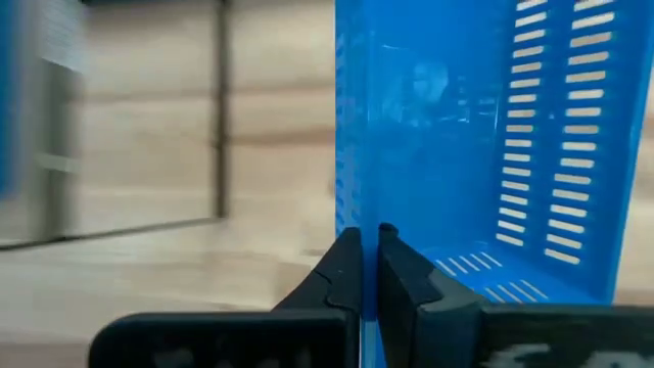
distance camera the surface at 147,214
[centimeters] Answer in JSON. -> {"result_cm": 30.2}
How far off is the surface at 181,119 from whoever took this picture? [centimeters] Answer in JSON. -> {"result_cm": 29.9}
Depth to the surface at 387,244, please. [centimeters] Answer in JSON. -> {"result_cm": 9.0}
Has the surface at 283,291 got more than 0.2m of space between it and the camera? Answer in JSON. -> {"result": true}
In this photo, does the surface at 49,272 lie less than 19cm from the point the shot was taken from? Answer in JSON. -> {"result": false}
